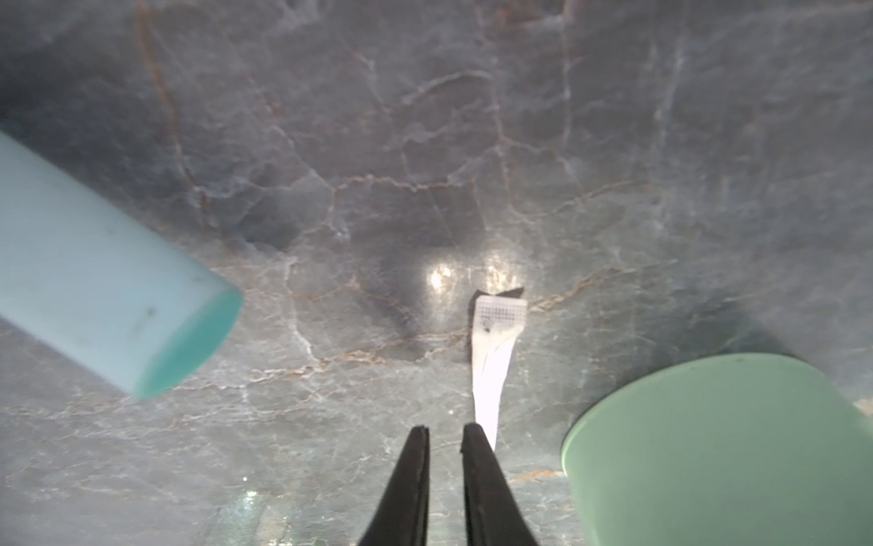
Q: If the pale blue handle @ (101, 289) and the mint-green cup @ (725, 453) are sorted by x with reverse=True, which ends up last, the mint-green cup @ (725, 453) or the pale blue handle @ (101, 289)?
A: The pale blue handle
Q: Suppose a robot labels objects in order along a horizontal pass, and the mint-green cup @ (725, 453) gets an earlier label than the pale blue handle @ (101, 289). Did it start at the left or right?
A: Right
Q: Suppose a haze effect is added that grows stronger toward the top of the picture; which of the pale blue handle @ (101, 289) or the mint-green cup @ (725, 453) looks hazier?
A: The pale blue handle
